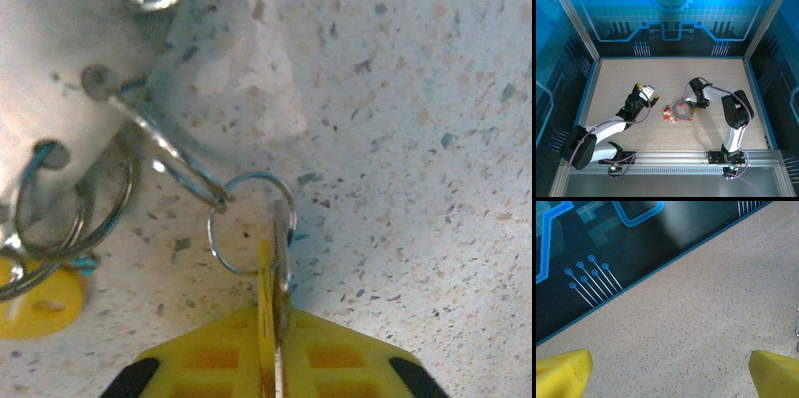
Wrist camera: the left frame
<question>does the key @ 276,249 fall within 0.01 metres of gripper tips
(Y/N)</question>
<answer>N</answer>
